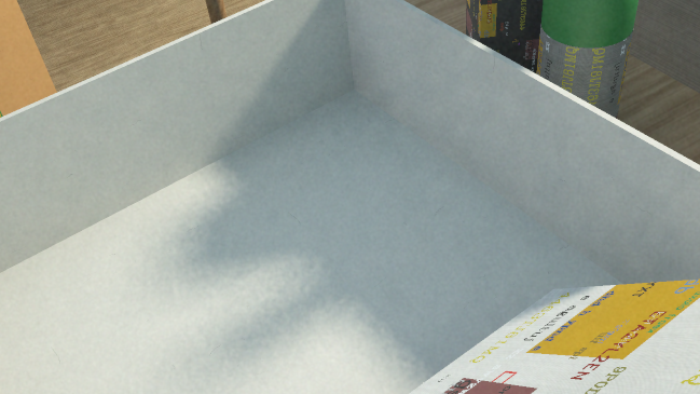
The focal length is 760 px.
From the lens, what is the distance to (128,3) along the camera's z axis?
8.797 ft

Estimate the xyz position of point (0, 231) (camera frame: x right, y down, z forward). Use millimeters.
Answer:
(-252, 25, 538)

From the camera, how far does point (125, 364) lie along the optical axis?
0.488m

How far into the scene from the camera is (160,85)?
554 mm

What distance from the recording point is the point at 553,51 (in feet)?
1.689

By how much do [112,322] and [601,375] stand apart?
1.096ft

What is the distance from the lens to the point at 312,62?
2.074 ft

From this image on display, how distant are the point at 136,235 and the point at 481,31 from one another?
0.300m

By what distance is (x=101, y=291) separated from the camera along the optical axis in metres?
0.535

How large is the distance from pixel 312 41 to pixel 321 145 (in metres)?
0.085

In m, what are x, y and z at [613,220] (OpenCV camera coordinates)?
(0.163, 0.015, 0.477)

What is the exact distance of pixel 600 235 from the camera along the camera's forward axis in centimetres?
49.4

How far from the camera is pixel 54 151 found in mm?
530

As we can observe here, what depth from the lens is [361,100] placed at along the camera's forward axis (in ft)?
2.187

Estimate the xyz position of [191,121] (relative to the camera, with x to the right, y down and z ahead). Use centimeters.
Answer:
(-12.4, -5.9, 58.9)

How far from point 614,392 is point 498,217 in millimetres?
270
